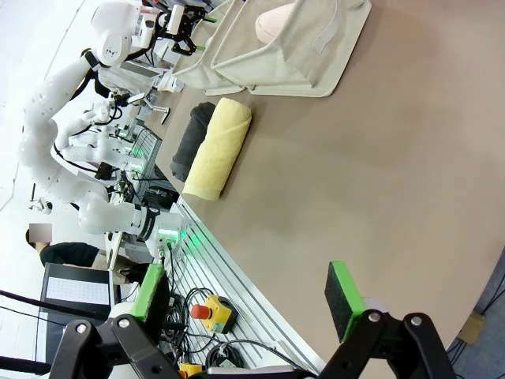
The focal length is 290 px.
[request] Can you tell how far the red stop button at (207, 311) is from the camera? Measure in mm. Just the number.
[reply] 658
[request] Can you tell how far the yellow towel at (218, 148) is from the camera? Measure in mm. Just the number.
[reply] 565
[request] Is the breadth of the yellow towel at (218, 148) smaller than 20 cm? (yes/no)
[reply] yes
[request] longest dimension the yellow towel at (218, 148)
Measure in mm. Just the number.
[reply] 209
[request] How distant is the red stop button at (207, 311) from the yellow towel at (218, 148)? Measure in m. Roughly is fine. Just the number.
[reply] 0.39
